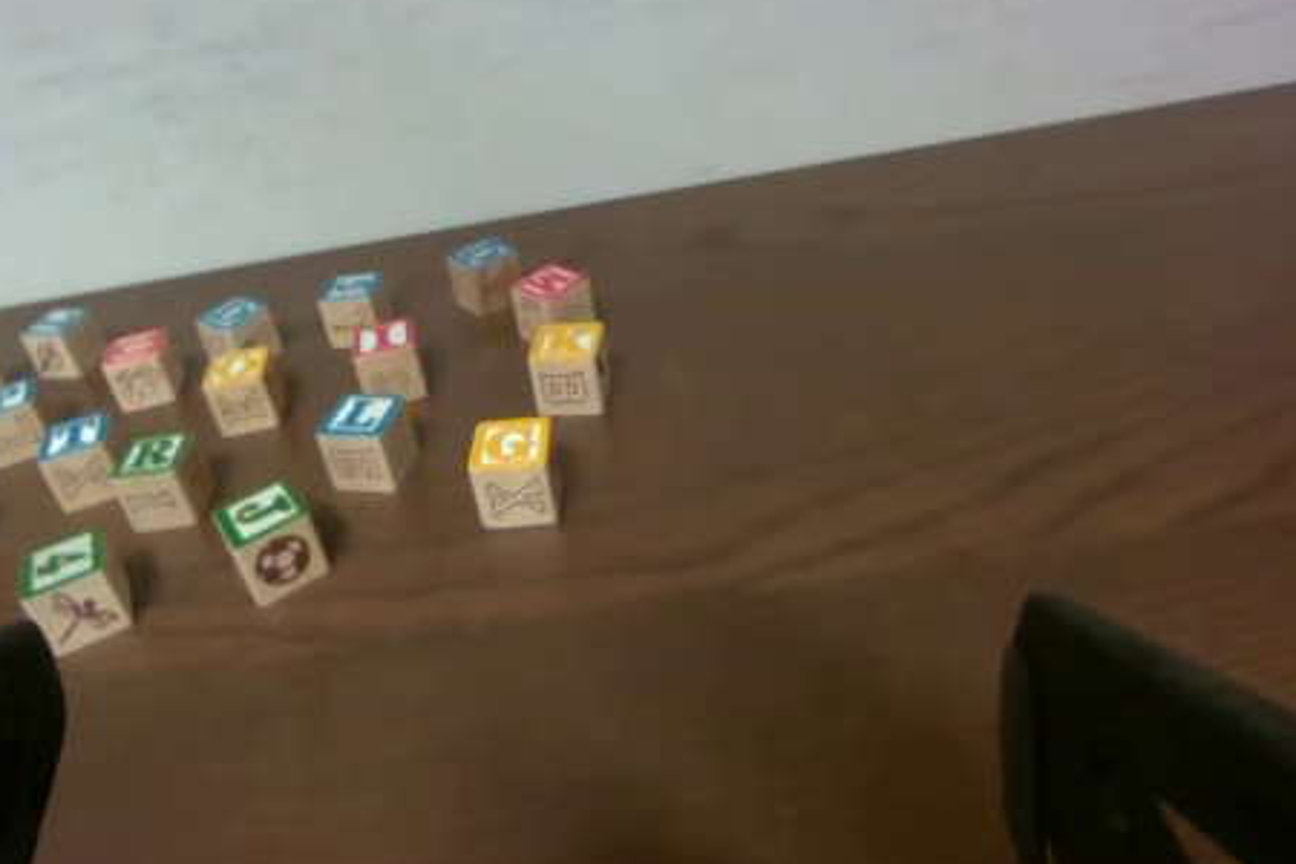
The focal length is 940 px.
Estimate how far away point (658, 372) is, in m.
0.430
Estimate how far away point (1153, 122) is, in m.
0.558
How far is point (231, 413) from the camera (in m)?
0.450
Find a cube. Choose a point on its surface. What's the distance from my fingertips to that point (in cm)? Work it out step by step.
Where the fingertips would meet: pixel (510, 699), depth ≈ 9.5 cm
Cube: pixel (269, 531), depth ≈ 34.1 cm
Forward = object depth − fingertip depth = 34.1 − 9.5 = 24.6 cm
Right of the fingertips ≈ -8.8 cm
Down from the fingertips ≈ 2.9 cm
Distance = √(forward² + right² + down²) = √(24.6² + (-8.8)² + 2.9²) = 26.3 cm
